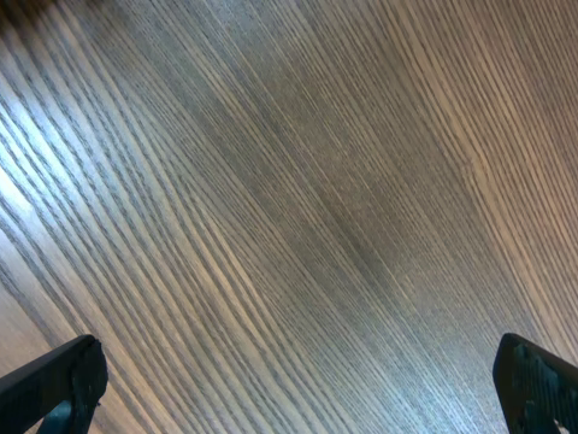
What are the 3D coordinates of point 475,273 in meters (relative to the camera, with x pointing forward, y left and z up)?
(0.207, -0.101, -0.030)

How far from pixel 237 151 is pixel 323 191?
47mm

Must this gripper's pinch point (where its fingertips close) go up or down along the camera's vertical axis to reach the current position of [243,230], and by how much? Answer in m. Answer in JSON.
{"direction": "up", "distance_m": 0.027}

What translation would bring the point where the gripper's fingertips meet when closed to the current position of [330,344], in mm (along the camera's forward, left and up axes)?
(120, -21, -36)

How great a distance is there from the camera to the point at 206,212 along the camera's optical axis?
7.82 inches

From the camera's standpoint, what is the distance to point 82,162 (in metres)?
0.19

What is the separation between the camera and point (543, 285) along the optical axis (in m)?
0.21

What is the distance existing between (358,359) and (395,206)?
0.09 m

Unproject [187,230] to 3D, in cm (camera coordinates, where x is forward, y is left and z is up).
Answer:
(20.1, 5.1, -0.7)

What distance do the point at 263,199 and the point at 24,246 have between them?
4.88 inches

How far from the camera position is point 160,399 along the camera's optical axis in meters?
0.22

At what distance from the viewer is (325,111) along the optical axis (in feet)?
0.62

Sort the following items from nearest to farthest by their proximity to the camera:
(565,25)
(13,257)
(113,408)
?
(565,25) < (13,257) < (113,408)

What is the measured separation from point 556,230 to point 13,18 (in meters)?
0.28

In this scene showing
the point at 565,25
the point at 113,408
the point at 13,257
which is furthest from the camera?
the point at 113,408

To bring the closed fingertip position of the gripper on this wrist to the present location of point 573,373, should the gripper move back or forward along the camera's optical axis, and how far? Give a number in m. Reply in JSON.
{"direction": "back", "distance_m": 0.025}

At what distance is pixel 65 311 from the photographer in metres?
0.21

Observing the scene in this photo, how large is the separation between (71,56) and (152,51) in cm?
3.7

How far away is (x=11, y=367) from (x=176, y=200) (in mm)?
133

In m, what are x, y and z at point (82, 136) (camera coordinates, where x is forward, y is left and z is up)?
(0.190, 0.099, 0.038)

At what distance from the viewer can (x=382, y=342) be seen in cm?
21.6

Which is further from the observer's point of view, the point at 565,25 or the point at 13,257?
the point at 13,257

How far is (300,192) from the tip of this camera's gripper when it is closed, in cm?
11.2

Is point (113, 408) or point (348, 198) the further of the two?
point (113, 408)

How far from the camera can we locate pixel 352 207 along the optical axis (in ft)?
0.65

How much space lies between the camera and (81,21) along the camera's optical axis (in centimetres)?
17.9

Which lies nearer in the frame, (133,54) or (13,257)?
(133,54)
